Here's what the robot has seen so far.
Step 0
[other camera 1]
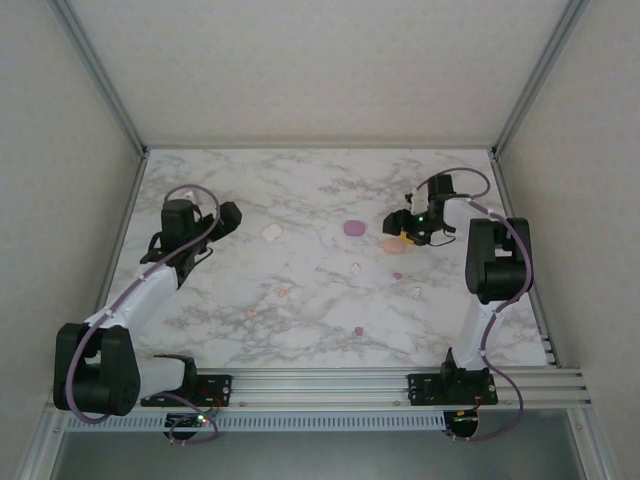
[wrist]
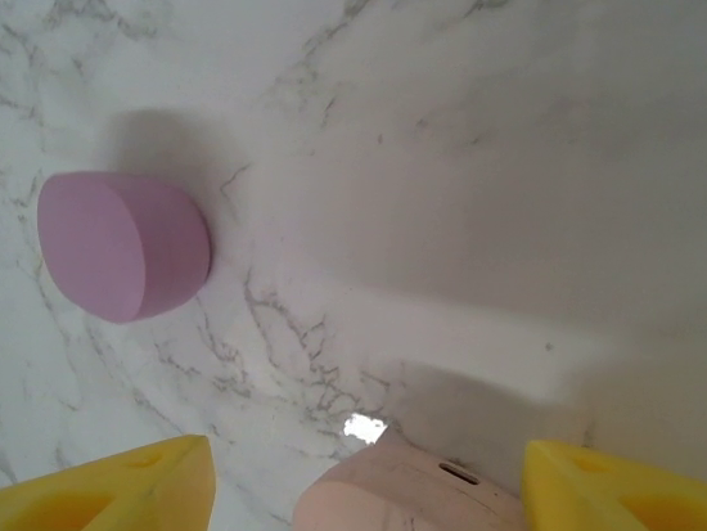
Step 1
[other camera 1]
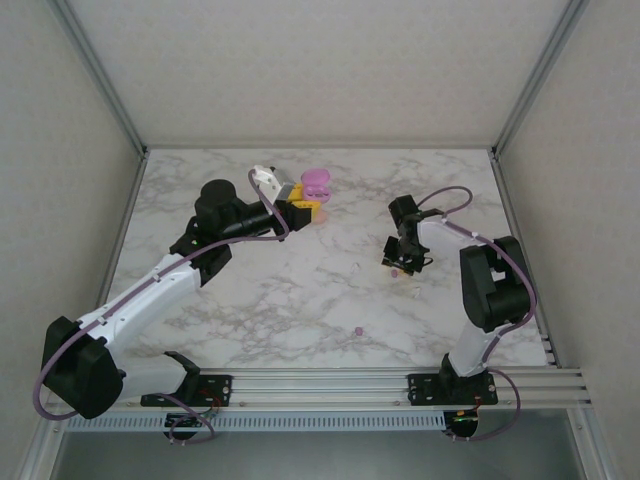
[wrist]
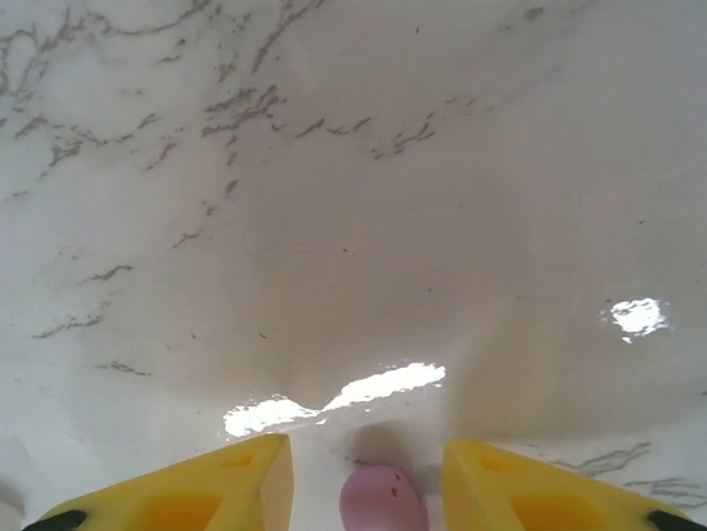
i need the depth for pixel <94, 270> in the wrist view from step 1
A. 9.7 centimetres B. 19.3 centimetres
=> A.
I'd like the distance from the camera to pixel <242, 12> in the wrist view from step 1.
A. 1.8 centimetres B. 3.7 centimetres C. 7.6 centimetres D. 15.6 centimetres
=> C.
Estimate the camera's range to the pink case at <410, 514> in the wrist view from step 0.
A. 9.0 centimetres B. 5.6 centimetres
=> A.
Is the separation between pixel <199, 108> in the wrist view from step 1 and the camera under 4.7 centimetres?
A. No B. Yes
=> A.
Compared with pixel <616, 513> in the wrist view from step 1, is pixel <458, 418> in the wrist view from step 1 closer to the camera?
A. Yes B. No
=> B.
